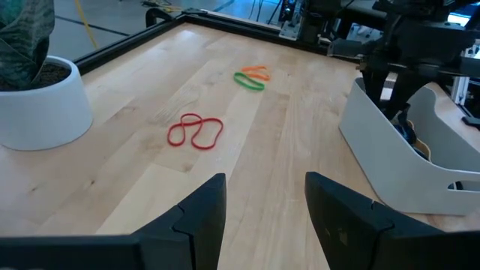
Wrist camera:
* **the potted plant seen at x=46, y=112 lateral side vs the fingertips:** Left.
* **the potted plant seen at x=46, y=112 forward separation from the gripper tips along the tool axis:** 15 cm.
